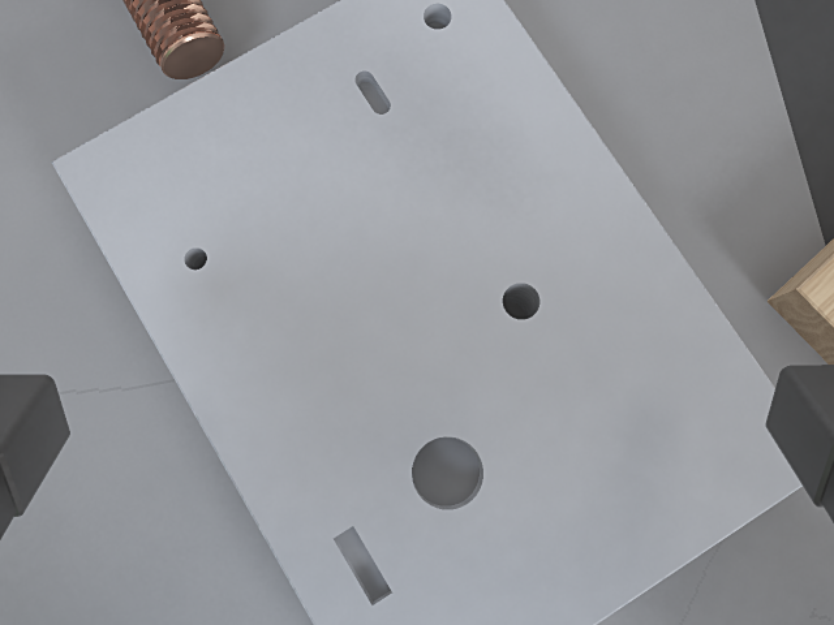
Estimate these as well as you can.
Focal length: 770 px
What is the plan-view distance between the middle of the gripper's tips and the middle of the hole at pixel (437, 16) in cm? ~9 cm
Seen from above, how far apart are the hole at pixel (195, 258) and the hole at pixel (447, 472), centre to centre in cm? ~7 cm
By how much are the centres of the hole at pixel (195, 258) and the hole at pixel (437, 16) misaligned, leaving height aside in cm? ~7 cm
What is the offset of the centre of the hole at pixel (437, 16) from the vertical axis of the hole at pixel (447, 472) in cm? ~10 cm
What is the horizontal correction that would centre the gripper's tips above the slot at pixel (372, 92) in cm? ~7 cm
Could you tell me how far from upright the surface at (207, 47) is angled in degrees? ~0°
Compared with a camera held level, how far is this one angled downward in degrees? ~80°
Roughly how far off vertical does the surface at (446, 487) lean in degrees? ~90°
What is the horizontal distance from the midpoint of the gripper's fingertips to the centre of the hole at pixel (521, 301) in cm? ~3 cm
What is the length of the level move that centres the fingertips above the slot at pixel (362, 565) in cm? ~3 cm
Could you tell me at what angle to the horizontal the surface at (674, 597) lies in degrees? ~0°
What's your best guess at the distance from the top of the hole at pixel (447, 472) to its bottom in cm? ~1 cm
